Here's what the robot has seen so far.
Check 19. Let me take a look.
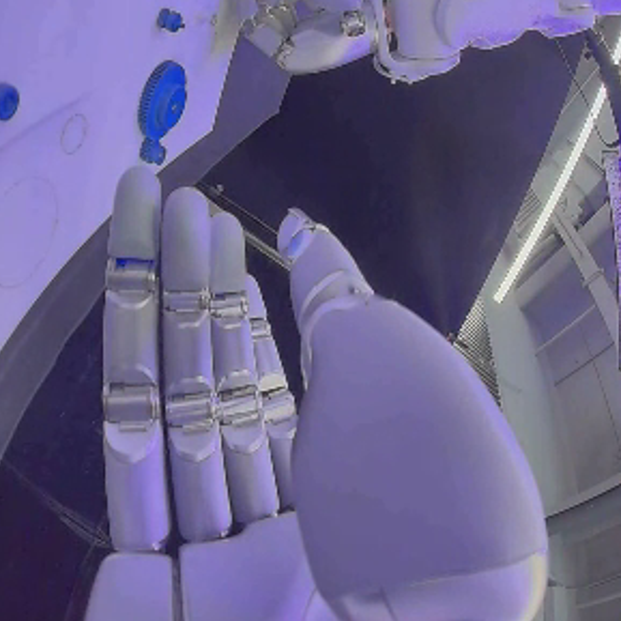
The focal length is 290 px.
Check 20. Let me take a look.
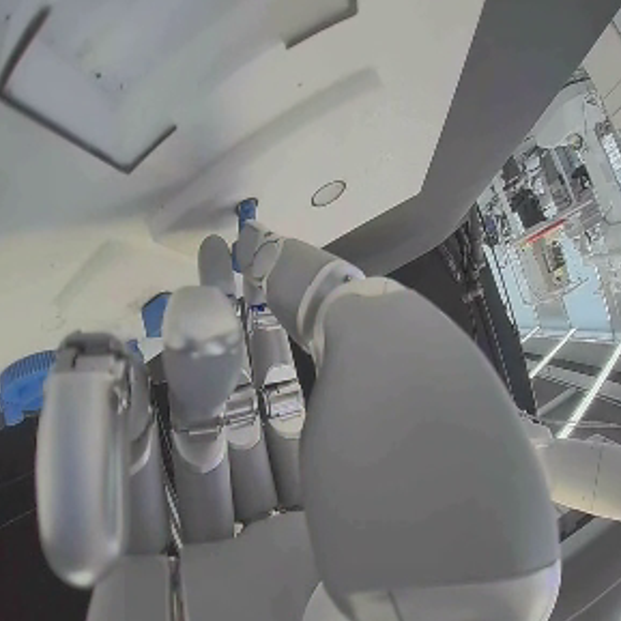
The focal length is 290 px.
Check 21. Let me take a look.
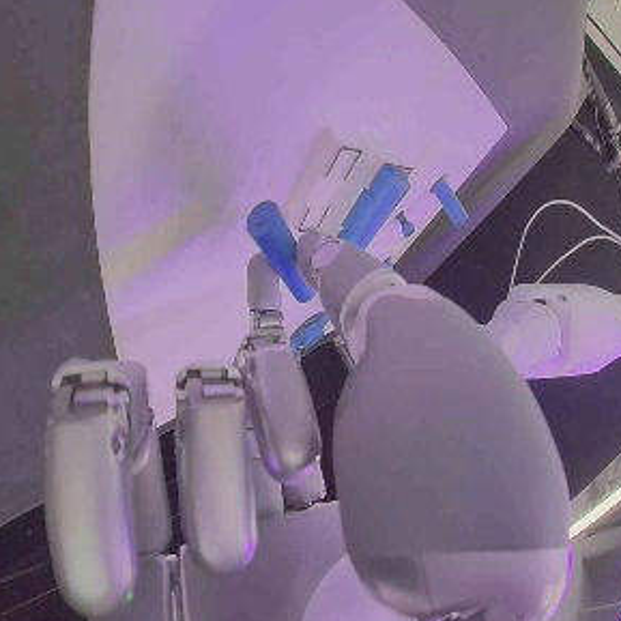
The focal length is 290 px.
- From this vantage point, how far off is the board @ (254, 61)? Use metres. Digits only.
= 0.097
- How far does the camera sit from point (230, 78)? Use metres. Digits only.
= 0.097
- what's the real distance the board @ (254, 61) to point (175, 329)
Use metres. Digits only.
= 0.152
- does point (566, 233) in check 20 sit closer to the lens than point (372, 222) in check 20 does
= No.
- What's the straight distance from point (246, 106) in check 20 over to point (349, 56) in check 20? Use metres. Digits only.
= 0.039
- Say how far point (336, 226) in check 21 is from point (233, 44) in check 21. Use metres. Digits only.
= 0.129
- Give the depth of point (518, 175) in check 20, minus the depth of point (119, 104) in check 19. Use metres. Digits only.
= 2.291
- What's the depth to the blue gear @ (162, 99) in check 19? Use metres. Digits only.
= 0.215
